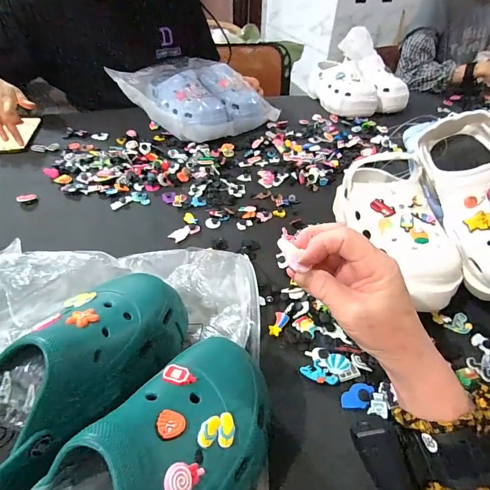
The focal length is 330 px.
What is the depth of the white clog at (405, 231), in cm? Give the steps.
Endpoints: (364, 157), (433, 312)
True size ≈ 23.0 cm
Apparent size = √((433 - 364)² + (312 - 157)²) = 170 px
Depth = focal length × true size / apparent size = 330 × 23.0 / 170 = 44.6 cm
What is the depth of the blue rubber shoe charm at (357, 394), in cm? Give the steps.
Endpoints: (340, 397), (372, 397)
True size ≈ 3.4 cm
Apparent size = 372 - 340 = 32 px
Depth = focal length × true size / apparent size = 330 × 3.4 / 32 = 35.1 cm
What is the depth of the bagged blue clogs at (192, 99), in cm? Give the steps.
Endpoints: (104, 67), (279, 114)
True size ≈ 44.9 cm
Apparent size = √((279 - 104)² + (114 - 67)²) = 181 px
Depth = focal length × true size / apparent size = 330 × 44.9 / 181 = 81.9 cm
